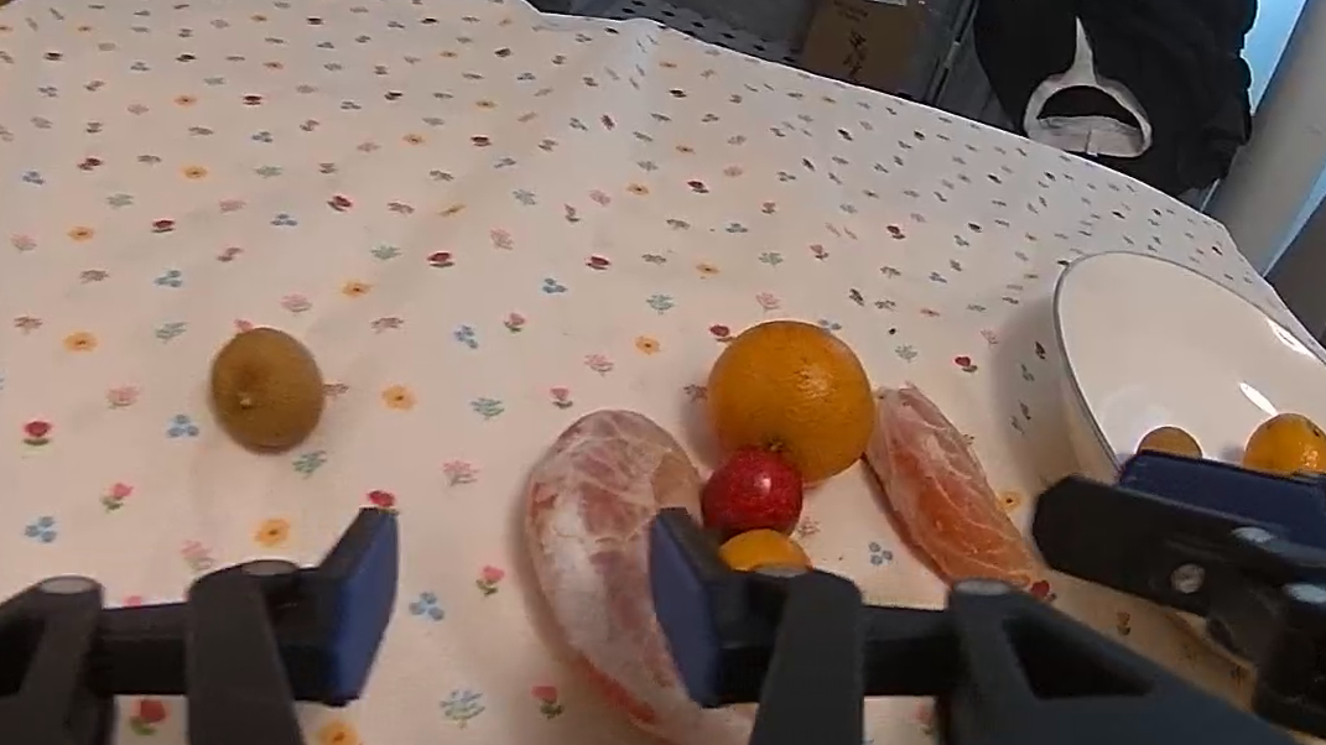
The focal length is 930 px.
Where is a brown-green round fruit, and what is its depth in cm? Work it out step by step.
Pixel: (266, 389)
Edges: (229, 341), (304, 441)
Span in pixels = √((304 - 229)² + (441 - 341)²) = 125 px
Actual span ≈ 2.9 cm
Distance = focal length · actual span / span in pixels = 930 · 2.9 / 125 = 21.6 cm
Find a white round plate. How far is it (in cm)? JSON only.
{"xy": [1145, 352], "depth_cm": 29.4}
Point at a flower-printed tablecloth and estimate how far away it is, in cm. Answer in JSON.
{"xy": [316, 178], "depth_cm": 29.9}
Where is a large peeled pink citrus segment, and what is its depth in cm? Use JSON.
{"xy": [613, 550], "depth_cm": 18.3}
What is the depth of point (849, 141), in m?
0.42
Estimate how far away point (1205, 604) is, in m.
0.12
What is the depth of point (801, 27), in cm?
255.6
